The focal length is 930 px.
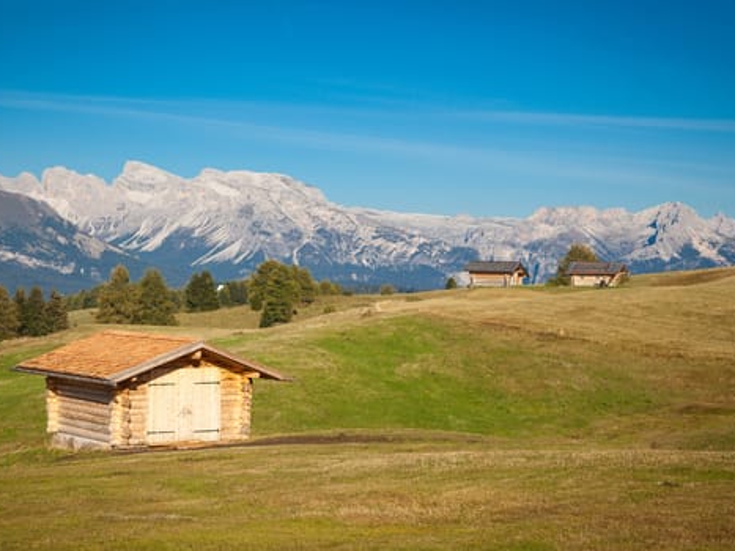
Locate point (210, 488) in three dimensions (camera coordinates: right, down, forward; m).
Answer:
(-4.75, 6.43, 27.94)

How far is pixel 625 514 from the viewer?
69.4 ft

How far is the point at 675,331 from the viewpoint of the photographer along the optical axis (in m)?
80.4

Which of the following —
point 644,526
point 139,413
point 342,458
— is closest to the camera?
point 644,526

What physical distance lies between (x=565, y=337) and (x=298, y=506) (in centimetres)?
5546

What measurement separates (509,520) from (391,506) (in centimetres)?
363

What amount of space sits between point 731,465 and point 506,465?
6.74 meters

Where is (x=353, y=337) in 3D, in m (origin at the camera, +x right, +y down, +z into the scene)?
(-1.15, 5.04, 75.38)

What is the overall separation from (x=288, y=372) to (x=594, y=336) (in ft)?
90.7

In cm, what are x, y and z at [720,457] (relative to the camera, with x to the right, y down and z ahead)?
(1095, 565, 2930)

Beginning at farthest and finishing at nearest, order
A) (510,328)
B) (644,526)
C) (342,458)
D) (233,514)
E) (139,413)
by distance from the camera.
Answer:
(510,328)
(139,413)
(342,458)
(233,514)
(644,526)

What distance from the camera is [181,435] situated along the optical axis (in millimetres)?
44267

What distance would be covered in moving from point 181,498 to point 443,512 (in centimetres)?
815

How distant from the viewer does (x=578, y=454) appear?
33163 mm

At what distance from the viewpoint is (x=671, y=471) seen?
26555mm

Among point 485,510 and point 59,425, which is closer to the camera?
point 485,510

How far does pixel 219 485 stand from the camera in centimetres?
2843

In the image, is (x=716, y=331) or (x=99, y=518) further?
(x=716, y=331)

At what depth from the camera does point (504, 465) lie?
98.6 ft

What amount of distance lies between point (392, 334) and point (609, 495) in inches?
2110

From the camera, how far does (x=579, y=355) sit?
7212 cm

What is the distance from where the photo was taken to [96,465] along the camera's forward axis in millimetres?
35030

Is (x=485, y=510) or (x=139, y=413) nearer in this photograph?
(x=485, y=510)
